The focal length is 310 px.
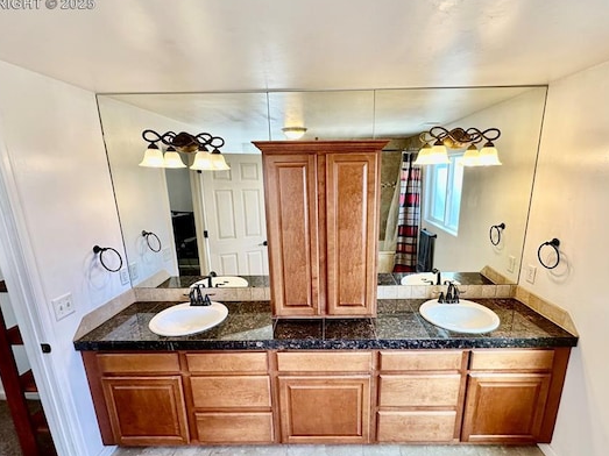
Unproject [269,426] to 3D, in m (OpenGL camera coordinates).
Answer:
(-0.22, -1.27, -1.88)

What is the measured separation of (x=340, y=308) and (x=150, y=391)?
1.27 metres

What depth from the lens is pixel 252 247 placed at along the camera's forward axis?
240cm

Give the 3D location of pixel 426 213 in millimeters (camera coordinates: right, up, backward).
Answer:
(914, 99, -2214)

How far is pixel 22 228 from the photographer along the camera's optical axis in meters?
1.56

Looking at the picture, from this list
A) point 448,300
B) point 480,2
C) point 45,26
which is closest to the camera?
point 480,2

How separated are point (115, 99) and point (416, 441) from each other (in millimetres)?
2967

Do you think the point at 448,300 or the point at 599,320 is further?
the point at 448,300

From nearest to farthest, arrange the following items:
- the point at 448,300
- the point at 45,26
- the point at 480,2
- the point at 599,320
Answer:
the point at 480,2 → the point at 45,26 → the point at 599,320 → the point at 448,300

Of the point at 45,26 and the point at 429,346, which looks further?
the point at 429,346

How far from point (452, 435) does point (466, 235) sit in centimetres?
136

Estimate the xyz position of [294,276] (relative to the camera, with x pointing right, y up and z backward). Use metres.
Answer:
(-0.06, -0.32, -1.93)

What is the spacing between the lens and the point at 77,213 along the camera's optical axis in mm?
1892

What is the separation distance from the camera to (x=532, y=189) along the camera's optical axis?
1.97 m

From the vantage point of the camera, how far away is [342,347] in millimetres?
1741

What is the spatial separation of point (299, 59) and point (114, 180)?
5.04 feet

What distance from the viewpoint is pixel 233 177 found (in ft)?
7.63

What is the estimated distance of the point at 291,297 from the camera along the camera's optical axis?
6.39 feet

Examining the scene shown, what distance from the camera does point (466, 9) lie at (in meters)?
1.02

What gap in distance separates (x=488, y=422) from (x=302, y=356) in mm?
1247

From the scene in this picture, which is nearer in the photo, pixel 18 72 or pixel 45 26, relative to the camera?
pixel 45 26

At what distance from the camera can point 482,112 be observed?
206 centimetres

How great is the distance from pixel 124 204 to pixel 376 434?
232 centimetres
